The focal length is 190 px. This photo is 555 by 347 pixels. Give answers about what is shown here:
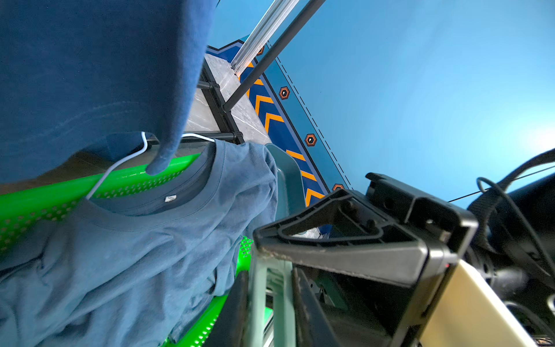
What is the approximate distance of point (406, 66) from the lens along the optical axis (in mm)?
533

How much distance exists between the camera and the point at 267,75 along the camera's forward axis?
0.771m

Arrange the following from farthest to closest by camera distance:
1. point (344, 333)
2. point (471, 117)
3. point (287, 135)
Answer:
point (287, 135), point (471, 117), point (344, 333)

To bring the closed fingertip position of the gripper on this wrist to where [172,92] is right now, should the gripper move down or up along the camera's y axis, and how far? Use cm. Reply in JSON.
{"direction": "up", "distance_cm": 8.0}

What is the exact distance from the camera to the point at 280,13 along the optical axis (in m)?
0.670

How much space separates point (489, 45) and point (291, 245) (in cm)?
67.3

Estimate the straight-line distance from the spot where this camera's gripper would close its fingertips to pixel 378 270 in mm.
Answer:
54

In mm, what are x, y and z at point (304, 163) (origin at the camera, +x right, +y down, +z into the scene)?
(126, -26, 754)

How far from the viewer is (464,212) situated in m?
0.101

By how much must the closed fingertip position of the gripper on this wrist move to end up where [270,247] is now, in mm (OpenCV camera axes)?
(-1, -14, 4)

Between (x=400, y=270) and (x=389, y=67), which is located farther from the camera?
(x=389, y=67)

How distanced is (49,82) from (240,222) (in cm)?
29.1

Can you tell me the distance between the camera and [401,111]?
55.9 centimetres

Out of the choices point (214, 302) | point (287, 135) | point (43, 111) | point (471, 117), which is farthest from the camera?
point (287, 135)

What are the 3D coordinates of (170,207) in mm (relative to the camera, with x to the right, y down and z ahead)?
(-147, 50, 283)

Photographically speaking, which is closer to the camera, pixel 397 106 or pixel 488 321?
pixel 488 321

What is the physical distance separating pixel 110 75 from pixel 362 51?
2.214 feet

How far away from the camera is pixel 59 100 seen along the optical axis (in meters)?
0.079

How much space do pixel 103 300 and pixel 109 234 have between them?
2.56 inches

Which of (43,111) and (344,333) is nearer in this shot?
(43,111)

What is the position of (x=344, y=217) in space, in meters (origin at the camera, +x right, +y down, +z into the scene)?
(0.049, 0.030, 0.132)

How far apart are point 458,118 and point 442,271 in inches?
23.12

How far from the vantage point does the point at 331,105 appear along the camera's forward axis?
0.659 metres

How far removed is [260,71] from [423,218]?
17.66 inches

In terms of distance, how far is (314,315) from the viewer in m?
0.066

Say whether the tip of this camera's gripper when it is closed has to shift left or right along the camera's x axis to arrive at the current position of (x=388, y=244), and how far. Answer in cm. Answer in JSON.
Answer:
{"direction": "right", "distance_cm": 5.8}

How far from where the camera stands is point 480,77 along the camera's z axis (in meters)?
0.464
